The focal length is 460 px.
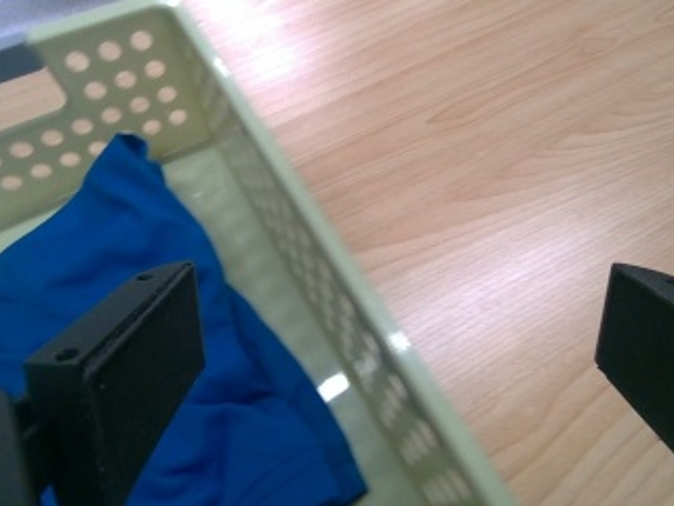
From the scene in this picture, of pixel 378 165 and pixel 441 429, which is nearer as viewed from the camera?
pixel 441 429

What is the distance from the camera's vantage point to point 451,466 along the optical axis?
122mm

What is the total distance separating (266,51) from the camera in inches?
12.56

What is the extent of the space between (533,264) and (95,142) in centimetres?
23.7

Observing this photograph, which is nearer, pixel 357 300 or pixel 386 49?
pixel 357 300

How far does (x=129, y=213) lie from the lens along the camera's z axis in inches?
9.33

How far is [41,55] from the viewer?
20.8 cm

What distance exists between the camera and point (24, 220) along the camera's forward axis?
25.7 cm

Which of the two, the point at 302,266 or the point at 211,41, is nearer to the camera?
the point at 302,266

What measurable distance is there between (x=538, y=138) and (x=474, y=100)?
47 millimetres

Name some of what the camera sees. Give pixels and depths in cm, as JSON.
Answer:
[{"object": "blue cloth", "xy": [78, 279], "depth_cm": 22.6}]

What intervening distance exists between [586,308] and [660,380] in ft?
0.501

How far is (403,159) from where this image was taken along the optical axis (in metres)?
0.264

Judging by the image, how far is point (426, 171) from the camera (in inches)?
10.17

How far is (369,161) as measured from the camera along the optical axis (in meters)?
0.265

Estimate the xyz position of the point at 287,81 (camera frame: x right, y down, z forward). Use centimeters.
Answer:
(-3.2, -11.3, 30.3)

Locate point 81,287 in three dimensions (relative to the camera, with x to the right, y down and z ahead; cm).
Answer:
(-12.2, 1.7, 22.5)

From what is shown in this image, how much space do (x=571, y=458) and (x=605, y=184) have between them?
14.9 cm
